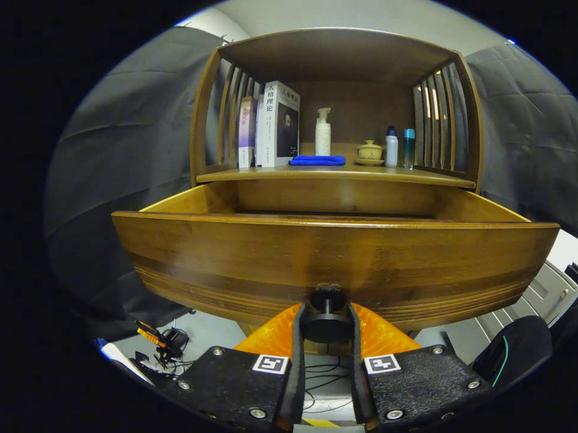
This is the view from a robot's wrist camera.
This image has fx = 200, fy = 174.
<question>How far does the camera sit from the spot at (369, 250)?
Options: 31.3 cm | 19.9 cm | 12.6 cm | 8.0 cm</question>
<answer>12.6 cm</answer>
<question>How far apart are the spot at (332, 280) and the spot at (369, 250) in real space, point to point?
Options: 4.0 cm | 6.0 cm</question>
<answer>4.0 cm</answer>
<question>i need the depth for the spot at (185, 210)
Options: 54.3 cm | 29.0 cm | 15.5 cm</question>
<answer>29.0 cm</answer>
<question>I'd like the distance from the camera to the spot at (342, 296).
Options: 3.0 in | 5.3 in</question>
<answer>5.3 in</answer>
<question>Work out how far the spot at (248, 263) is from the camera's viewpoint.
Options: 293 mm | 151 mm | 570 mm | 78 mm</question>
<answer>151 mm</answer>
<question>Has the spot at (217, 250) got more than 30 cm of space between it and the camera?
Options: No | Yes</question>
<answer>No</answer>
